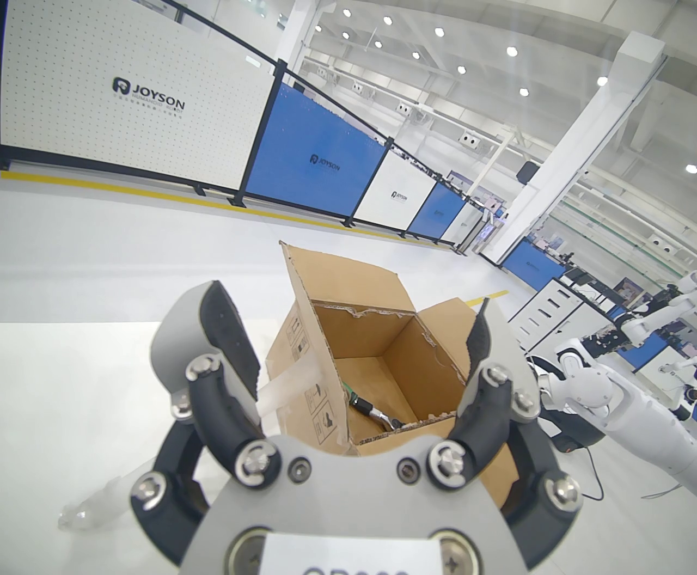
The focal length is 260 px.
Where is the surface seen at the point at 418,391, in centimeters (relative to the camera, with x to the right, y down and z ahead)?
(14.2, 23.0, 57.2)

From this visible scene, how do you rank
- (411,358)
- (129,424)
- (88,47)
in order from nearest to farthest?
(129,424) → (411,358) → (88,47)

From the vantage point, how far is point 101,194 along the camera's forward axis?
1527 millimetres

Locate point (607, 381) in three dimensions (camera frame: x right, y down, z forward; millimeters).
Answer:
(486, 180, 466)

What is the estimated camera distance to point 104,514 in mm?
241

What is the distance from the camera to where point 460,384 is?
0.499 meters

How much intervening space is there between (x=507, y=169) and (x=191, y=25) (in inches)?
322.27

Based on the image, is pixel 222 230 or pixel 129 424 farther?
pixel 222 230

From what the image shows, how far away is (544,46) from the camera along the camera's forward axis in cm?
562.4

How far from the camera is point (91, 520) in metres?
0.232

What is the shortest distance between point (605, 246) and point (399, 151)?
25.155 feet

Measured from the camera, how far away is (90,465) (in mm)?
265

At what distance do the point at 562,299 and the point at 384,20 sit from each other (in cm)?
946.7

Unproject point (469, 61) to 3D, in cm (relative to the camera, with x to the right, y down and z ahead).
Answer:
(338.8, -672.2, 732.4)

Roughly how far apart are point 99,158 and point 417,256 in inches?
140.10

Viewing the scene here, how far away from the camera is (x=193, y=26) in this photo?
4.762ft

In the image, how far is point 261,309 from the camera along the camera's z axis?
147.9 cm

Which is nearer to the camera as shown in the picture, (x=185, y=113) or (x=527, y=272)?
(x=185, y=113)

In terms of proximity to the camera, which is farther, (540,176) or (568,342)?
(540,176)

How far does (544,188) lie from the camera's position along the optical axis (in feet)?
17.995

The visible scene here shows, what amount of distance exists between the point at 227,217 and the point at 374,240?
1.946 m

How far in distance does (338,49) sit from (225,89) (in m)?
8.915

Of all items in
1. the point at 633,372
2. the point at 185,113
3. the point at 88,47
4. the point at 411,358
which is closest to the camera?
the point at 411,358
